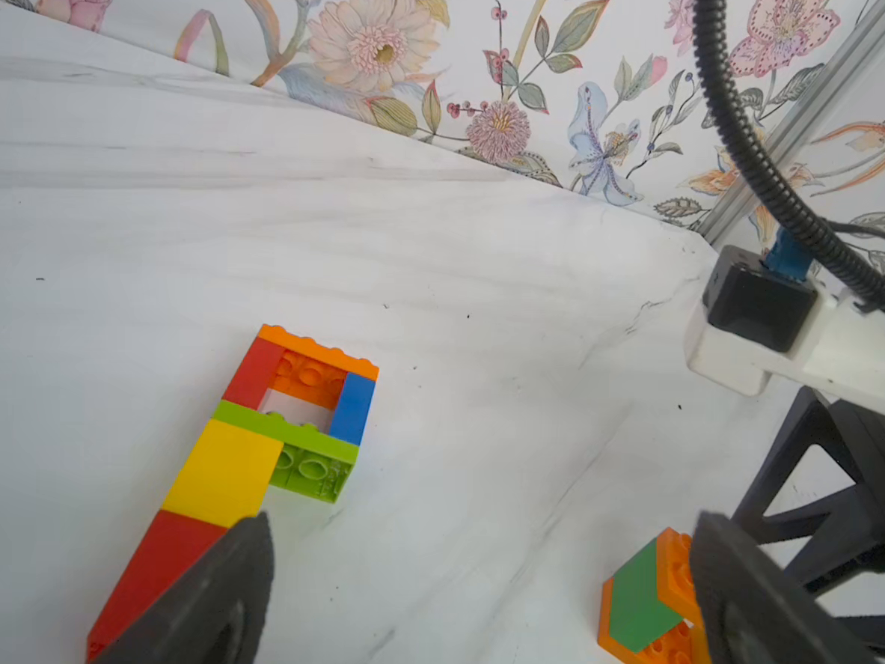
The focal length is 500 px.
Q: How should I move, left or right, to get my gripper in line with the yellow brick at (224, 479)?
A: Left
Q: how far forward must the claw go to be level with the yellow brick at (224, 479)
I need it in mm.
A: 74 mm
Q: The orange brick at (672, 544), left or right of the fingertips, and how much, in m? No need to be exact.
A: Right by 0.09 m
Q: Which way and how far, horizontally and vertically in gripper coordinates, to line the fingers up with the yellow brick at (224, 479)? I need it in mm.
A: Left by 99 mm and down by 68 mm
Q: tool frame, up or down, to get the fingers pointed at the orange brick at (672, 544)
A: Down
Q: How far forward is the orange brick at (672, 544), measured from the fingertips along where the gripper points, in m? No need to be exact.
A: 0.09 m
